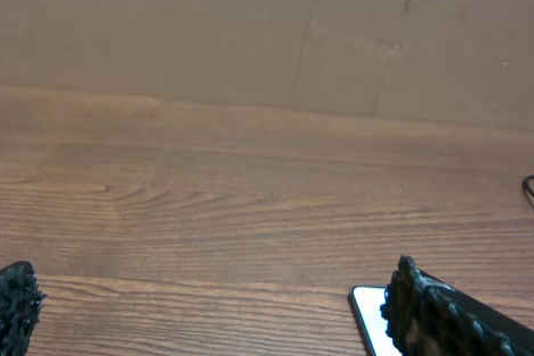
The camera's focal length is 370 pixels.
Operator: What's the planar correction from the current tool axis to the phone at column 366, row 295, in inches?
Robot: right by 4.8 in, down by 6.4 in
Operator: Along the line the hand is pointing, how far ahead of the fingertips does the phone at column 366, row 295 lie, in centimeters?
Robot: 14.7 cm
